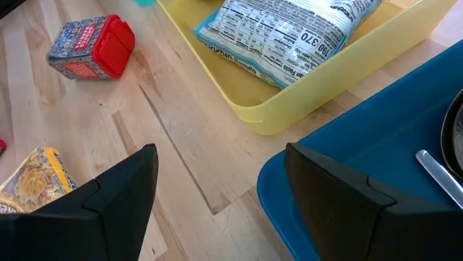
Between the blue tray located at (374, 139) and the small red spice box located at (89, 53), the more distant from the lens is the small red spice box.
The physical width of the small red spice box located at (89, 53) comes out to 96 mm.
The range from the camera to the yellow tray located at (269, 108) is 163 mm.
